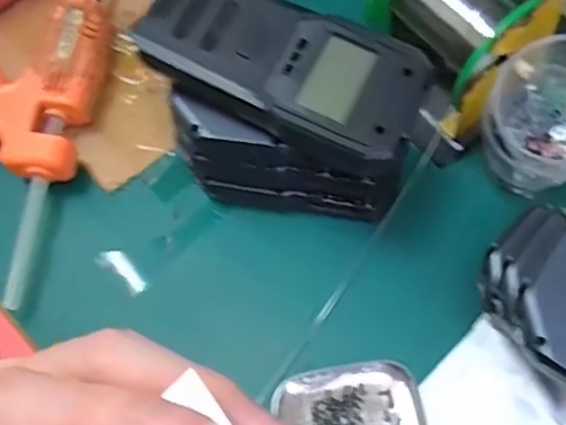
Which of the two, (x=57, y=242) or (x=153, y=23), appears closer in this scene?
(x=153, y=23)

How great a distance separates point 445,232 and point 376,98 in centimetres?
10.3

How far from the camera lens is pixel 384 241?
0.363 meters

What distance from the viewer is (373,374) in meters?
0.336

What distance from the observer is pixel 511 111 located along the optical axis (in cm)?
34.3

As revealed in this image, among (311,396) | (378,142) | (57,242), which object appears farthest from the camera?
(57,242)

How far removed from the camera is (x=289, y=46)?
0.312 m

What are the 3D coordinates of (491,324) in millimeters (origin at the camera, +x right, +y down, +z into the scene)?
(108, 58, 337)

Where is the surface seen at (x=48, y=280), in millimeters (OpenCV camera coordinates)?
(-122, 36, 362)

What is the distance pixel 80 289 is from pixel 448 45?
0.232 metres

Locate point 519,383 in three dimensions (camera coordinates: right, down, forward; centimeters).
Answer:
(11.9, 8.6, 32.2)

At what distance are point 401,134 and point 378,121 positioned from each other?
0.46 inches

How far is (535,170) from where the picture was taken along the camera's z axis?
34.7 cm

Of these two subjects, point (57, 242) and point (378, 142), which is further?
point (57, 242)

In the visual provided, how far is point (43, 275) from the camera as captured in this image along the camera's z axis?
0.362 metres

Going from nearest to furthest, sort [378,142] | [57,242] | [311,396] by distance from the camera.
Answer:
[378,142]
[311,396]
[57,242]

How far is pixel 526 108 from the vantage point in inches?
13.88

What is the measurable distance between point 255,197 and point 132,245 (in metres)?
0.072

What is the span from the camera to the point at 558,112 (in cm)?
35.3

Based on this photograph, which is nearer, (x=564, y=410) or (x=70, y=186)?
(x=564, y=410)

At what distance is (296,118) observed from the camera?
30.2cm

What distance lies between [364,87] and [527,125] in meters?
0.107

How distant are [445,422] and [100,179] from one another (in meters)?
0.228
